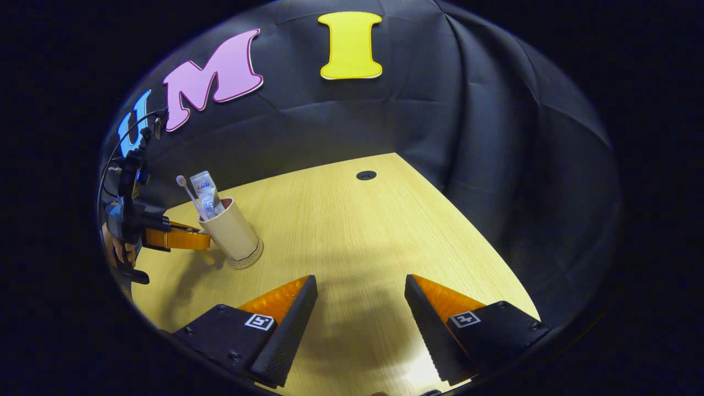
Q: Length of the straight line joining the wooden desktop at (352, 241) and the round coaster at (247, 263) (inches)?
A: About 7.7 inches.
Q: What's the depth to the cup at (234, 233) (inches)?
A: About 9.5 inches.
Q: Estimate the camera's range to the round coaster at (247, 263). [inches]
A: About 10.2 inches.
